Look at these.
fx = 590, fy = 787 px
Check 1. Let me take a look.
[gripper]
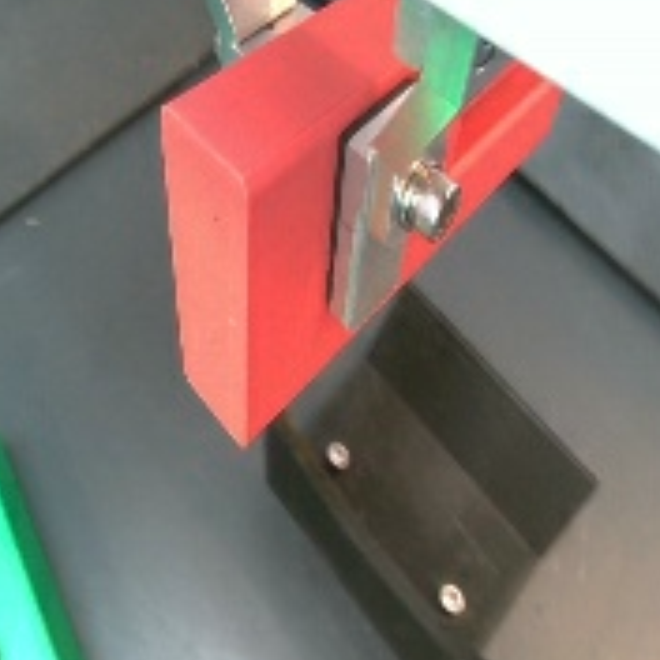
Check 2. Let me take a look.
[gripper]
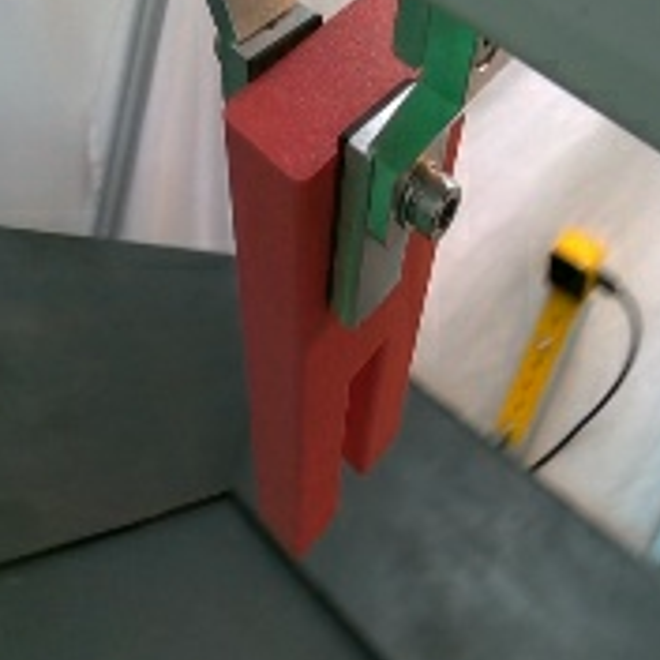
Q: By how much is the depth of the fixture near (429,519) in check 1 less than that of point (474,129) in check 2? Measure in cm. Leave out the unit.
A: 45.9
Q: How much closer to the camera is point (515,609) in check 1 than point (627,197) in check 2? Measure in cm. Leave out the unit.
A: 35.0
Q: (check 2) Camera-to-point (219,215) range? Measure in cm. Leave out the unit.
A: 95.5
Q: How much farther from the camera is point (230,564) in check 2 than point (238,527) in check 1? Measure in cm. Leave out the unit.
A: 25.6
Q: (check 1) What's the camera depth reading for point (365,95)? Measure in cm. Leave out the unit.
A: 12.0
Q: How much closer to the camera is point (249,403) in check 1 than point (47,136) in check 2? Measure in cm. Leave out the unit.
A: 85.6
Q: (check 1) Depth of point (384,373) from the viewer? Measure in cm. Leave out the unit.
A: 33.0
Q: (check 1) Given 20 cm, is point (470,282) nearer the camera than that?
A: no
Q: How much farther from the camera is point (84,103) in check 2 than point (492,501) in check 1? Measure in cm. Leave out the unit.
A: 72.2
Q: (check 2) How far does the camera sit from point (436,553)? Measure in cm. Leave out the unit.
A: 57.0
